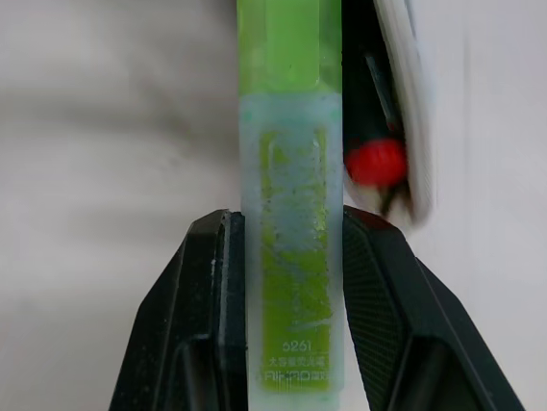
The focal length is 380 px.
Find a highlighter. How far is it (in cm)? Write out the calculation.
Position in the image: (288, 142)
Edges: (241, 181), (342, 178)
Size in the image = √((342 − 241)² + (181 − 178)²) = 101 px
True size ≈ 2.4 cm
Distance = focal length × true size ÷ size in the image = 380 × 2.4 ÷ 101 = 9.0 cm
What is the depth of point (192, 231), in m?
0.08
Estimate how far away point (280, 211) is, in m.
0.09
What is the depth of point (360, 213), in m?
0.09
